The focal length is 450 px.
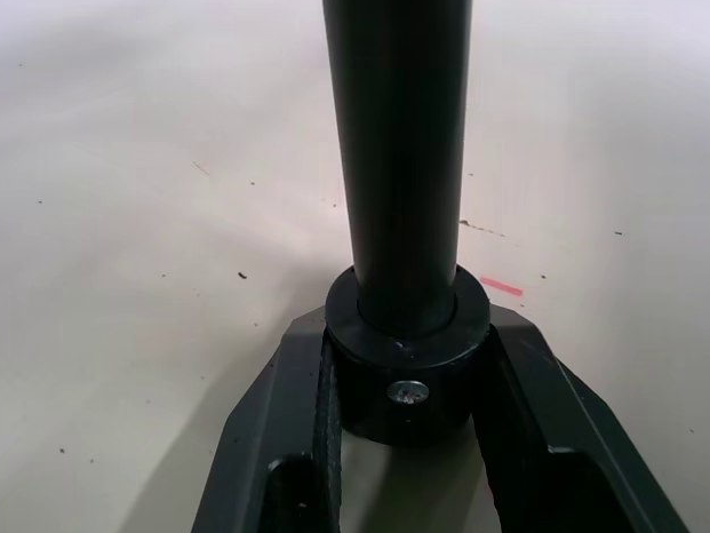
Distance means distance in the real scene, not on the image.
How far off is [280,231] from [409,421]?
0.240 feet

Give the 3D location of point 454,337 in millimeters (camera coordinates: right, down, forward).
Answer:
(16, 12, 72)

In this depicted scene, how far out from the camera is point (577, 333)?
4.42 inches

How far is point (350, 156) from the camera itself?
0.061 metres

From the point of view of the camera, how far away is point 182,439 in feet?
0.292

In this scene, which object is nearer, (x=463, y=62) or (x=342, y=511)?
(x=463, y=62)

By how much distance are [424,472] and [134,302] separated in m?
0.080

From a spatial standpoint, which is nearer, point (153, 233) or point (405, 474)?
point (405, 474)

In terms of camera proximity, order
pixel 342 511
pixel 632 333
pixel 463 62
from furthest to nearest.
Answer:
1. pixel 632 333
2. pixel 342 511
3. pixel 463 62

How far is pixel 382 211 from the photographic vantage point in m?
0.062

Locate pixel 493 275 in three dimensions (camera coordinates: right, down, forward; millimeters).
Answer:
(39, 2, 127)

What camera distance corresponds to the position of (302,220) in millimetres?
136

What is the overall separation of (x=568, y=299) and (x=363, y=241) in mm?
78

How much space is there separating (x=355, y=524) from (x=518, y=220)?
10.2 centimetres

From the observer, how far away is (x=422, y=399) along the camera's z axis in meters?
0.073

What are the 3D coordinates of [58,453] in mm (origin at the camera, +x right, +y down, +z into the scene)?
(-58, 37, 87)

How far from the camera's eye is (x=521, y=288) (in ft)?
0.403

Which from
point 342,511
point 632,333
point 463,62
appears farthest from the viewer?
point 632,333

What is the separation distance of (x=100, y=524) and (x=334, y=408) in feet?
0.160

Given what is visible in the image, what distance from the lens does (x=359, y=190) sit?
6.3 centimetres

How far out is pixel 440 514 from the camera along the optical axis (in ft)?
0.269

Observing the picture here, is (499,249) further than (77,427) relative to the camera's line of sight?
Yes
